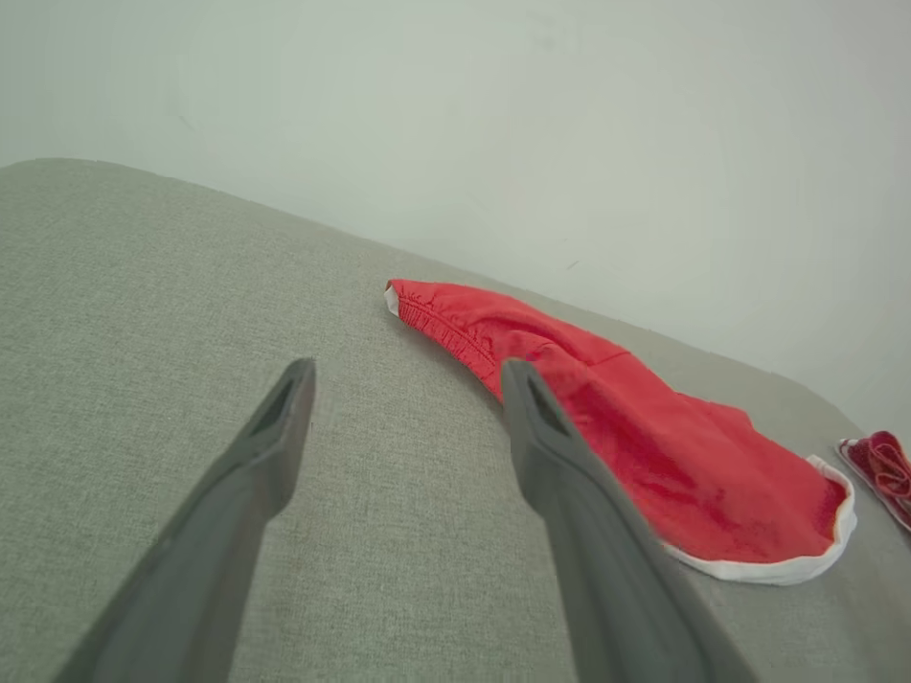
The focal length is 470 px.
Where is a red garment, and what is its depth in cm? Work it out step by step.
Pixel: (745, 509)
Endpoints: (390, 285), (833, 561)
Size in pixels = sqrt((833 - 390)**2 + (561 - 285)**2) = 522 px
Actual size ~ 32.5 cm
Distance = focal length * actual size / size in pixels = 470 * 32.5 / 522 = 29.3 cm
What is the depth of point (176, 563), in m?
0.060
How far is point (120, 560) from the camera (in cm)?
17.3
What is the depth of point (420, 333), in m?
0.345
